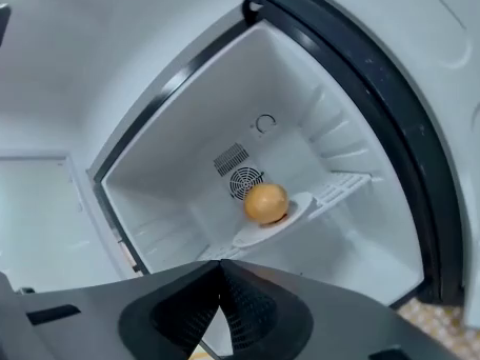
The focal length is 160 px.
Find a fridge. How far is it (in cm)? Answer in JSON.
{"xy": [312, 100], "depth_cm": 19.6}
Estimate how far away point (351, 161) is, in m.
0.20
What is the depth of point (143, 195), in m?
0.32
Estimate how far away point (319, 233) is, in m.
0.35
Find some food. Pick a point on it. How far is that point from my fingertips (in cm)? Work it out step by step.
Where the fingertips would meet: pixel (214, 256), depth ≈ 10.7 cm
Food: pixel (267, 201), depth ≈ 23.2 cm
Ahead = object depth - fingertip depth = 23.2 - 10.7 = 12.5 cm
Right of the fingertips ≈ 7.2 cm
Down from the fingertips ≈ -2.3 cm
Straight-line distance = sqrt(ahead^2 + right^2 + down^2) = sqrt(12.5^2 + 7.2^2 + (-2.3)^2) = 14.6 cm
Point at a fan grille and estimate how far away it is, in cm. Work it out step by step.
Pixel: (241, 181)
Edge pixels: (232, 192), (255, 169)
Apparent span = sqrt((255 - 232)^2 + (192 - 169)^2) = 33 px
True span ≈ 8.2 cm
Depth = focal length * true span / apparent span = 160 * 8.2 / 33 = 39.8 cm
